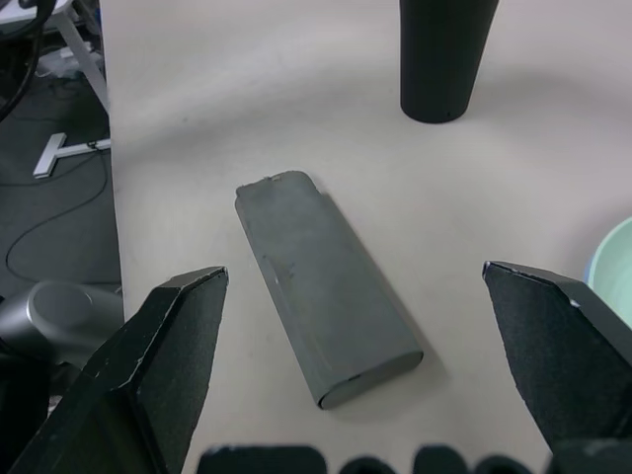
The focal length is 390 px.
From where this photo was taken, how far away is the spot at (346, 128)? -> 342 mm
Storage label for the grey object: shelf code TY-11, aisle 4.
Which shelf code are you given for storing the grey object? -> The shelf code for the grey object is TY-11.
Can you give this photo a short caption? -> Grey object on a pale tabletop
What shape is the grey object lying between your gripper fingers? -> A long rectangle with rounded edges
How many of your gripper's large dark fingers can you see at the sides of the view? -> Two
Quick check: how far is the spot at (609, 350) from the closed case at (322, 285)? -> 157 mm
